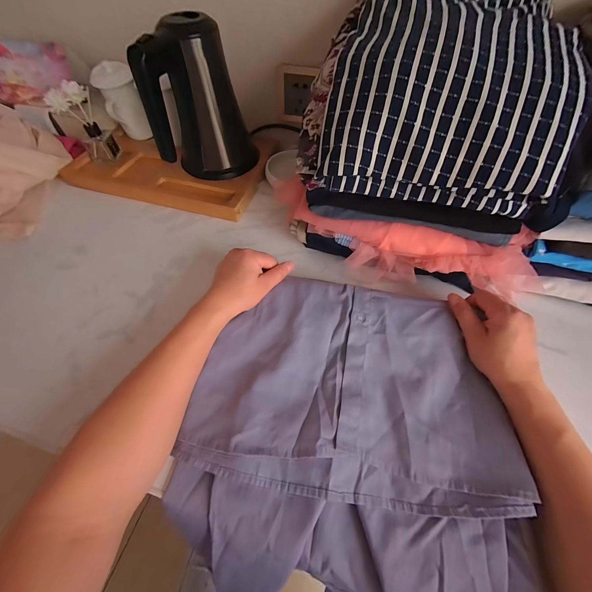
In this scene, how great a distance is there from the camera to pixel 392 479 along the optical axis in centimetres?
25.5

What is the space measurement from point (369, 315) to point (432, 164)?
172 millimetres

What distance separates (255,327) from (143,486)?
18.5cm

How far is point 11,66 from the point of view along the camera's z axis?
53.8 cm

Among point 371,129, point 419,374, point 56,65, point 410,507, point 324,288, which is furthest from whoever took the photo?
point 56,65

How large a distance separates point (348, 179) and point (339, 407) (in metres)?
0.232

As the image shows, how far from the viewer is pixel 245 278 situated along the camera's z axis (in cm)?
31.4

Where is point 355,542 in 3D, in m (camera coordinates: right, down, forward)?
(0.054, 0.223, 0.234)

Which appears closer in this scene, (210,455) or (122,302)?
(210,455)

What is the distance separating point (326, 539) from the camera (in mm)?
234

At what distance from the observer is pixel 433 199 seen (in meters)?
0.240

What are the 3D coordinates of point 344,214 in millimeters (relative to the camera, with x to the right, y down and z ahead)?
(61, -103, 327)

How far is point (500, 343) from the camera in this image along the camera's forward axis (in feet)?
0.909

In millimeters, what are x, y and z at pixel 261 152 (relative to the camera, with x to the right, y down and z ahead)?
(-70, -289, 522)

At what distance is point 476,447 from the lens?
259mm

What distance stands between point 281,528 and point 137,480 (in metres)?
0.136

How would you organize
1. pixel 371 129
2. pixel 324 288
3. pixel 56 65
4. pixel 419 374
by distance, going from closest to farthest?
pixel 371 129 < pixel 419 374 < pixel 324 288 < pixel 56 65

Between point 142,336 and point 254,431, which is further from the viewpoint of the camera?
point 142,336

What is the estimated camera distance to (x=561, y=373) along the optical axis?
1.098 ft

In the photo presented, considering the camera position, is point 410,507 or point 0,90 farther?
point 0,90

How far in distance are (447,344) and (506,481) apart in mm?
133

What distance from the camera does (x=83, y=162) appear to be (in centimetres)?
50.5

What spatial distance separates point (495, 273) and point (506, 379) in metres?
0.122
